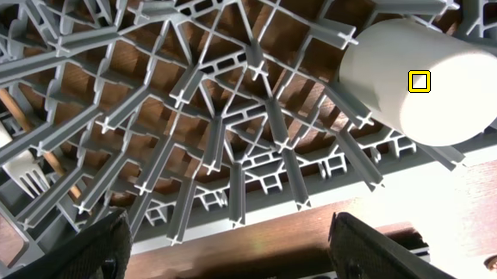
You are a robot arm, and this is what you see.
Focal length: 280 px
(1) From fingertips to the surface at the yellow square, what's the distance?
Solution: approx. 131 mm
